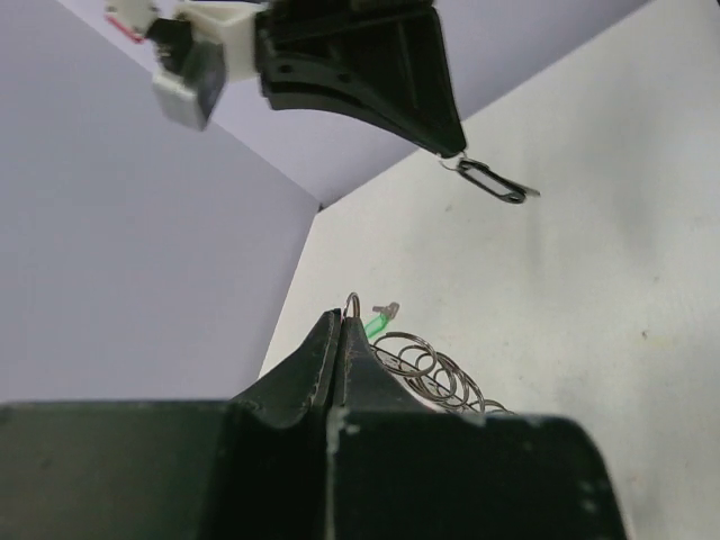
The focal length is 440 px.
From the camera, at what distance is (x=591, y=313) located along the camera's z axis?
0.361m

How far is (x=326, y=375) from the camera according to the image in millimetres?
93

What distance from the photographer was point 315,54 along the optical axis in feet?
0.757

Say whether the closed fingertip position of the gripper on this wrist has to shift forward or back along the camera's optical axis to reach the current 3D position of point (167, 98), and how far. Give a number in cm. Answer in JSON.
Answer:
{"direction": "forward", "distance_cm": 8.5}

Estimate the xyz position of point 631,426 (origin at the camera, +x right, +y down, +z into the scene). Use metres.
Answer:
(0.186, 0.103, 0.297)

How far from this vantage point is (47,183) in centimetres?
63.0

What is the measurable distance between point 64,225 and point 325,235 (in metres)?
0.425

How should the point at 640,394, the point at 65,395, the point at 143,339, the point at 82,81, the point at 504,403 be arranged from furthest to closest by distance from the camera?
the point at 82,81 → the point at 143,339 → the point at 65,395 → the point at 504,403 → the point at 640,394

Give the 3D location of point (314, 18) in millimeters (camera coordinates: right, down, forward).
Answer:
(-23, -134, 229)

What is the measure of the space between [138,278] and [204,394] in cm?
20.9

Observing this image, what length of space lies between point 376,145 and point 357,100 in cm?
59.1

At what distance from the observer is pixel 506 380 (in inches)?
15.27

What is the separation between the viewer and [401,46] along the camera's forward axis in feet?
0.803

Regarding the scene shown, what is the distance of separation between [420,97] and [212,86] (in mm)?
116

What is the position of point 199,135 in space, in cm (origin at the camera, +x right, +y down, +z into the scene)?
(-30.0, -26.4, 83.5)

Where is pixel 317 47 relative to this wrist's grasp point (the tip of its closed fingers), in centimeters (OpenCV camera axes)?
(-1.6, -13.7, 8.3)

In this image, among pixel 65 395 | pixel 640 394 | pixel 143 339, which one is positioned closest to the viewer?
pixel 640 394

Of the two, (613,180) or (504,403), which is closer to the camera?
(504,403)

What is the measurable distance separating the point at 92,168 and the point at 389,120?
0.604 m

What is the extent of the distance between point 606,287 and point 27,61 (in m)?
0.831

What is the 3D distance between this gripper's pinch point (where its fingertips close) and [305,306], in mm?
619

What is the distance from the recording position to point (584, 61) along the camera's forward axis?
1.769ft

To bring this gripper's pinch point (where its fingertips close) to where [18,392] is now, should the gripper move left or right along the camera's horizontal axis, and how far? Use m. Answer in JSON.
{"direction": "left", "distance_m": 0.417}

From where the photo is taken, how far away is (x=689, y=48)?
427mm

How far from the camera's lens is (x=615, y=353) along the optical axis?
12.96 inches

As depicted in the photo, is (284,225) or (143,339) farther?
(284,225)

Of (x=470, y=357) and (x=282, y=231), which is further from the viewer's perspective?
(x=282, y=231)
